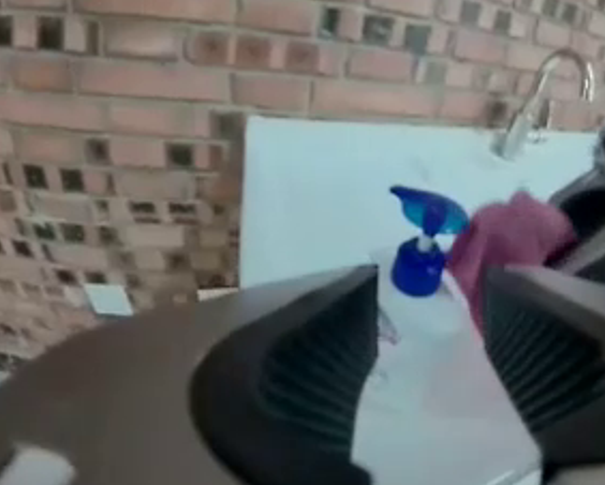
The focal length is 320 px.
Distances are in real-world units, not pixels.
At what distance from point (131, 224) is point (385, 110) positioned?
20.25 inches

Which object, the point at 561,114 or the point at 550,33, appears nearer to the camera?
the point at 550,33

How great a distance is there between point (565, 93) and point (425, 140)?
0.412 meters

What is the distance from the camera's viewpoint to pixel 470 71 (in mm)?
484

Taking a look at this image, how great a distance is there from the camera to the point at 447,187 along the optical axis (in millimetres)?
484

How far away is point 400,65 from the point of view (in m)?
0.468

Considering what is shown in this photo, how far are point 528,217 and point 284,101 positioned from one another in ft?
1.411

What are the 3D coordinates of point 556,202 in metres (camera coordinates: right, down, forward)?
(0.189, -0.017, 0.199)

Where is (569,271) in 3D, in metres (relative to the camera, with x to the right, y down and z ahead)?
(0.144, 0.029, 0.149)

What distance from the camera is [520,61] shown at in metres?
0.471

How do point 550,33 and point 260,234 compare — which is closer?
point 260,234

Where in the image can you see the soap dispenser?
(419, 260)

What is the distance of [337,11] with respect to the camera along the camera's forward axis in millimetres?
403

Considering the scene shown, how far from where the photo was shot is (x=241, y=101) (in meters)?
0.493

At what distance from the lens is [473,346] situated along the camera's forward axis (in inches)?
12.56

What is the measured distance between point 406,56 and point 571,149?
508 millimetres

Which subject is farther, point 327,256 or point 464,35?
point 464,35

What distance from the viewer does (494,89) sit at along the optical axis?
512 millimetres
